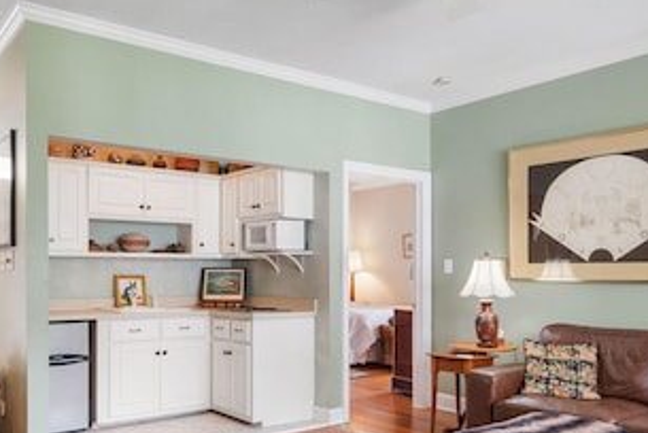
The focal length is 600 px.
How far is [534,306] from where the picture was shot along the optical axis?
4607 millimetres

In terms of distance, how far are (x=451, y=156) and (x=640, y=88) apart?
1.45 metres

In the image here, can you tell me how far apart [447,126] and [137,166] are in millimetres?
2605

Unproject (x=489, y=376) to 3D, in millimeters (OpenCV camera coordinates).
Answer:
(1004, 1004, 3800)

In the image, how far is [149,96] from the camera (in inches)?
145

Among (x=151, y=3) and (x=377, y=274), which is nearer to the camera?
(x=151, y=3)

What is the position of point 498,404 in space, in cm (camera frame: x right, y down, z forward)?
(103, 115, 371)

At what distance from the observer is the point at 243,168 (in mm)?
5094

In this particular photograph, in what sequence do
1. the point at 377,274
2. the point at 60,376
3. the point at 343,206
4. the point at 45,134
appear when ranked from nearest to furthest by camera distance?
1. the point at 45,134
2. the point at 60,376
3. the point at 343,206
4. the point at 377,274

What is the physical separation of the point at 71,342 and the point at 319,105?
100 inches

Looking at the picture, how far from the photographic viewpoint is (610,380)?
3777 millimetres

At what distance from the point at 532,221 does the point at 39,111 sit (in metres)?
3.43

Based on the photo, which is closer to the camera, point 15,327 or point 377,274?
point 15,327

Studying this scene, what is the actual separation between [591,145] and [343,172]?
1.70 meters

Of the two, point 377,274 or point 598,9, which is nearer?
point 598,9

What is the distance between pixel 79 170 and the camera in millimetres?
4462

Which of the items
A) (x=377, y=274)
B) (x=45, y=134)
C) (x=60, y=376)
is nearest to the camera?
(x=45, y=134)

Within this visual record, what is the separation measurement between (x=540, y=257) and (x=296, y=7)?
8.25 ft

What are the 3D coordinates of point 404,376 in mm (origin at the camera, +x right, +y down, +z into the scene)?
(740, 1537, 5736)

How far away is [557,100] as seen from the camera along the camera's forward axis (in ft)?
15.2

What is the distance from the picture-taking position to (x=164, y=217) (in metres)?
4.90

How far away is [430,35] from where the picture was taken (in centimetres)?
391

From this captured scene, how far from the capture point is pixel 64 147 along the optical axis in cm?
452
